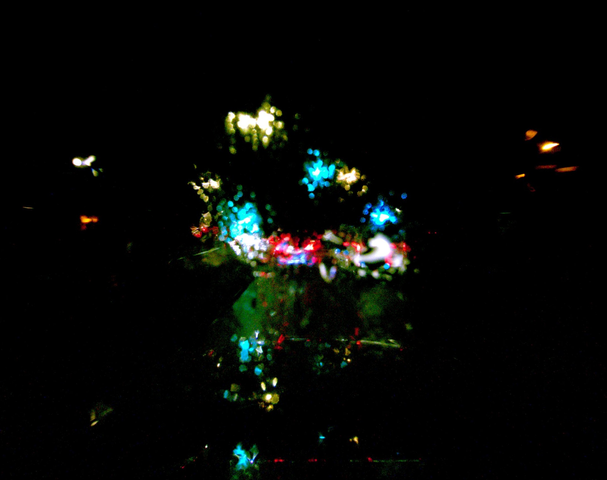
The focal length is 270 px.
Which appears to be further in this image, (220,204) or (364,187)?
(220,204)

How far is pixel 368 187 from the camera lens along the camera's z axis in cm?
1685

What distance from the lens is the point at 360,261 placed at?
8.41m

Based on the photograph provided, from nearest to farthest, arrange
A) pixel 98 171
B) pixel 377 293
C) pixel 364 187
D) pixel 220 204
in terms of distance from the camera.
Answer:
1. pixel 377 293
2. pixel 364 187
3. pixel 98 171
4. pixel 220 204

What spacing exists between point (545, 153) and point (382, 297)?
1257 cm

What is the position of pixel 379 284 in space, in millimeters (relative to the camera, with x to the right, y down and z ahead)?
(2340, 1327, 8411)

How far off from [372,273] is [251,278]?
13.6 feet

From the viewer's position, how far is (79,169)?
66.3 feet

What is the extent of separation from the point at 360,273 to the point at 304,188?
5206 centimetres

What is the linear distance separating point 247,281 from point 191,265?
23.5 ft

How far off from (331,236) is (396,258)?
148 ft

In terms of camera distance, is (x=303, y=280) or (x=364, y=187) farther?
(x=364, y=187)

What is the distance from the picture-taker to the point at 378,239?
8.53 metres

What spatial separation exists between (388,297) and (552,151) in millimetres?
12499

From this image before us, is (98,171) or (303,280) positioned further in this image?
(98,171)

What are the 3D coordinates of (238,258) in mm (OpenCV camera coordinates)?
(-4362, 1241, 18425)

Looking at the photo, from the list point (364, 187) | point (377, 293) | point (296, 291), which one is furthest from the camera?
point (364, 187)

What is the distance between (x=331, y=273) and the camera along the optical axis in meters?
11.1

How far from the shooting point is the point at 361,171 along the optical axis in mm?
16966

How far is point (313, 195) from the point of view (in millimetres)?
57716

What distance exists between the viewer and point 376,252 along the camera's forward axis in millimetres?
8404

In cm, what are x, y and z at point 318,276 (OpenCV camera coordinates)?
(58, 133, 1024)

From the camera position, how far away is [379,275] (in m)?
8.41
